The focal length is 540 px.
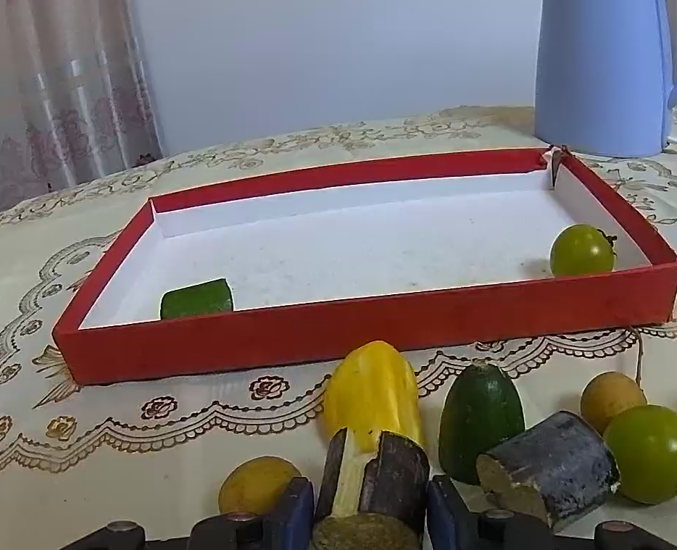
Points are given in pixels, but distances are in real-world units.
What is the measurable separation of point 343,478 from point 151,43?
1357mm

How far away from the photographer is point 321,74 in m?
1.20

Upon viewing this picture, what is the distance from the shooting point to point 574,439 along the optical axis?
0.494ft

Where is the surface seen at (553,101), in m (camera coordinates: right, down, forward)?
(0.222, -0.192, 0.526)

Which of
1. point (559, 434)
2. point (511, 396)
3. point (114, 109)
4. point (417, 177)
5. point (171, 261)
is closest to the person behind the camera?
point (559, 434)

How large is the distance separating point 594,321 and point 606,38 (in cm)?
36.8

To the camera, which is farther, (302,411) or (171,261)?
(171,261)

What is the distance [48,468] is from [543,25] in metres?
0.58

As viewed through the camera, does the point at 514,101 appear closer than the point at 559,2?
No

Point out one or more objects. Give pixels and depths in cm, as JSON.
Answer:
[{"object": "green tomato", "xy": [583, 251], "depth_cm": 26.2}]

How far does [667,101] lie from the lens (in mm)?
483

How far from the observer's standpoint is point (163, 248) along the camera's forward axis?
1.296ft

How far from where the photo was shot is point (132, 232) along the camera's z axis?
14.27 inches

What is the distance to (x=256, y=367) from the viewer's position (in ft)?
0.83

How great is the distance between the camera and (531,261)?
312 millimetres

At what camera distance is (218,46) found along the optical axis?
3.965 feet

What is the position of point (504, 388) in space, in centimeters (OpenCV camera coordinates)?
(5.6, 3.7, 17.5)

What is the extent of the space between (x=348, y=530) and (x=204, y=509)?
7.6cm
